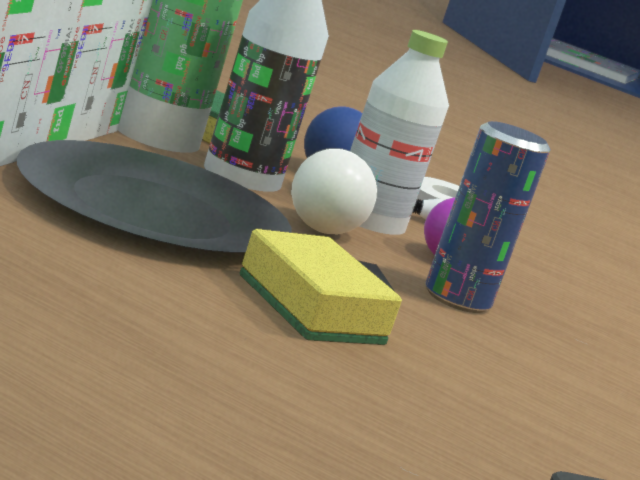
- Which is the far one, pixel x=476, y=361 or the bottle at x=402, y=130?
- the bottle at x=402, y=130
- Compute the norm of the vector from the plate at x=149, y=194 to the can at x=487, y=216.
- Around 252 millimetres.
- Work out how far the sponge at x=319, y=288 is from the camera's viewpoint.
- Roughly 879 millimetres.
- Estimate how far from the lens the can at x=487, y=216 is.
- The camera is 1009 millimetres from the can at x=487, y=216.
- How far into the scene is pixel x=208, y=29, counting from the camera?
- About 1167 millimetres.
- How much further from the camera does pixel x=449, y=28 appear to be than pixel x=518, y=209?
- Approximately 1472 millimetres.
